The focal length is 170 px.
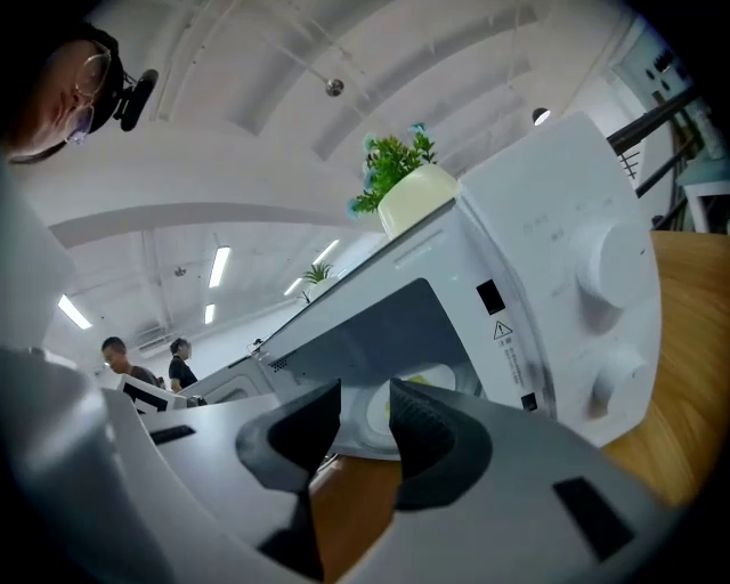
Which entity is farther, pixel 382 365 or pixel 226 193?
pixel 226 193

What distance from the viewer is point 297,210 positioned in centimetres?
165.1

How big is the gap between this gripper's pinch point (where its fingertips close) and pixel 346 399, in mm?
304

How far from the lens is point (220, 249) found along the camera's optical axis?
2140 mm

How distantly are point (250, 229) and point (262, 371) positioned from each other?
3.68m

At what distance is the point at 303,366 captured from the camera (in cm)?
31.8

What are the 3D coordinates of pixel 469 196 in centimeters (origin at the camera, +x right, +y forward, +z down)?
(5.1, 6.9, -4.8)

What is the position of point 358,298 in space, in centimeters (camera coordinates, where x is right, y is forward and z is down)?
(-0.4, 14.4, 0.2)

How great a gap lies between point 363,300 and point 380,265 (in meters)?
0.03

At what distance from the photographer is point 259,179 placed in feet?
4.47

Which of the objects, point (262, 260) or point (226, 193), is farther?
point (262, 260)

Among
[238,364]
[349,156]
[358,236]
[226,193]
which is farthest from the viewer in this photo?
[358,236]

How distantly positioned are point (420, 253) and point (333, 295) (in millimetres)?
83

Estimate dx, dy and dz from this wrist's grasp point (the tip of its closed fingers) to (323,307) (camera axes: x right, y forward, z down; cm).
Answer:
(-3.1, 5.7, -4.1)

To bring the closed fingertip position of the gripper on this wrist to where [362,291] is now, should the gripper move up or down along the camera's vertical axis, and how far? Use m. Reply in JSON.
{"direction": "up", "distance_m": 0.056}

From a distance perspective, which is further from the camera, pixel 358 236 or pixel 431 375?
pixel 358 236

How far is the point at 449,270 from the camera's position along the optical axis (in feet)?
0.35

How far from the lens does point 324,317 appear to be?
0.17 m

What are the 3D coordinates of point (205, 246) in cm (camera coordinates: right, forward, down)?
(-302.9, 256.4, -93.8)

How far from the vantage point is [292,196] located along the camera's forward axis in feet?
5.42

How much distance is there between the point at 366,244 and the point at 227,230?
374.3 centimetres

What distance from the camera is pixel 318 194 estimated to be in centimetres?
207.6

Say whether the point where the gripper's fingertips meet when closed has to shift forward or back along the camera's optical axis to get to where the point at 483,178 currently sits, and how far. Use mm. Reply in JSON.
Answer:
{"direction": "back", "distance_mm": 46}

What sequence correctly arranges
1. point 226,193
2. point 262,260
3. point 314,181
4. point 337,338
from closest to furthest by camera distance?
point 337,338, point 226,193, point 314,181, point 262,260

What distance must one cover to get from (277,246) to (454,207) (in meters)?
4.40

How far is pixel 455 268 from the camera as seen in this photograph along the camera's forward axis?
104 millimetres

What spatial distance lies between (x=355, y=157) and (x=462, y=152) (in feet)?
10.32
